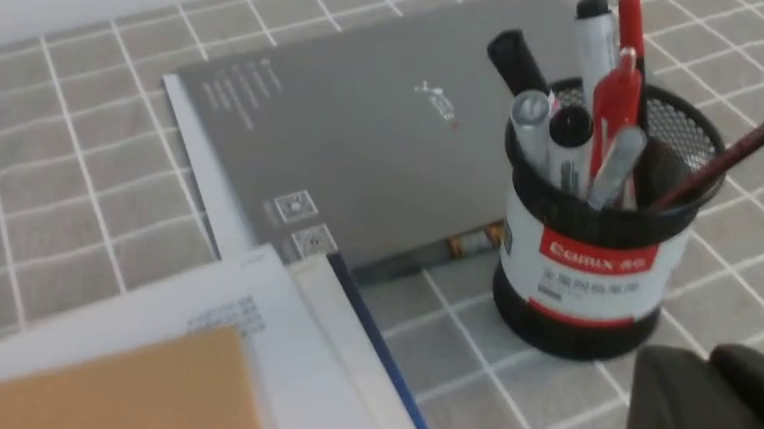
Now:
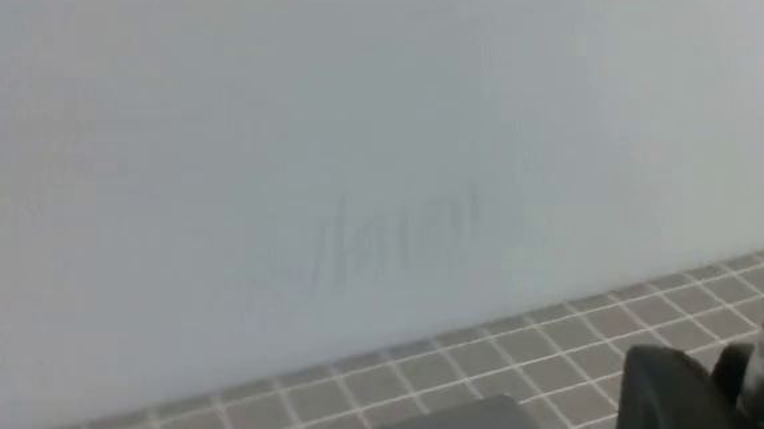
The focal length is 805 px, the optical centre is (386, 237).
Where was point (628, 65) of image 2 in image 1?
out of view
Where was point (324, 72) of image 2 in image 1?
out of view
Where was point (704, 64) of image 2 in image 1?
out of view
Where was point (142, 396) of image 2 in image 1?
out of view
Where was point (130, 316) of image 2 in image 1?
out of view
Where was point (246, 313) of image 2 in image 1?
out of view
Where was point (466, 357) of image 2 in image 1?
out of view
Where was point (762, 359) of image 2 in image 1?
on the gripper
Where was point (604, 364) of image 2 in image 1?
out of view
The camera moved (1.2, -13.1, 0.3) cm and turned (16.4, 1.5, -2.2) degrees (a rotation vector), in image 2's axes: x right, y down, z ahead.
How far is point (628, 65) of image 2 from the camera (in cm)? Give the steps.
In image 1: out of view, so can't triangulate
Depth by eye: about 65.0 cm
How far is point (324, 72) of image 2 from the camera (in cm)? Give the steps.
In image 1: out of view, so can't triangulate
Depth by eye: about 54.0 cm
